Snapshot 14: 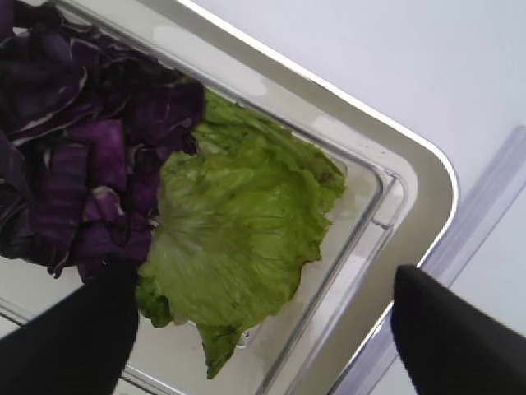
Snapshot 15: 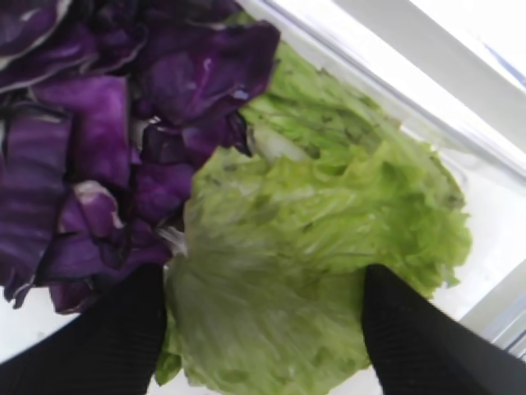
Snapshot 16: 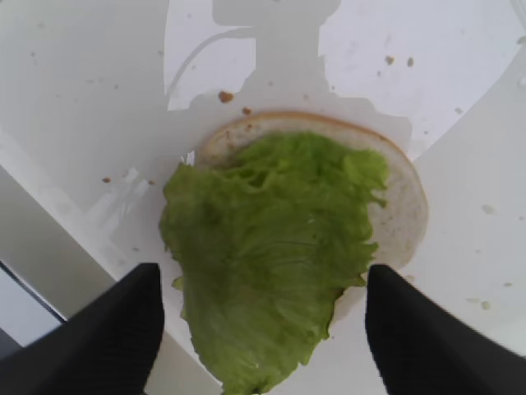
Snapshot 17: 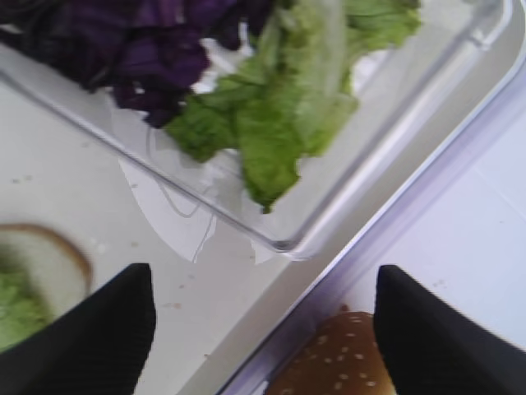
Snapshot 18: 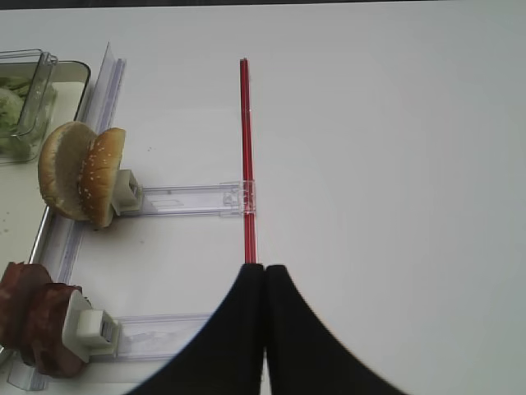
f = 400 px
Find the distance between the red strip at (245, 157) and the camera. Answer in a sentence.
The camera depth at the red strip at (245, 157) is 44.3 cm.
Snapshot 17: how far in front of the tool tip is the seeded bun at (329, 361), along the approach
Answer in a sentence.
Looking down the gripper's axis, the fingertips are behind the seeded bun at (329, 361) by 4.5 cm.
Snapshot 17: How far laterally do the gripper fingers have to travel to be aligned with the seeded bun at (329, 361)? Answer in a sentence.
To line the gripper up with the seeded bun at (329, 361), it needs to move 3.0 cm to the right.
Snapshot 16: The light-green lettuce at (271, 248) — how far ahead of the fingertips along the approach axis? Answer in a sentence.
Only counting the approach direction, the light-green lettuce at (271, 248) is forward of the fingertip plane by 1.3 cm.
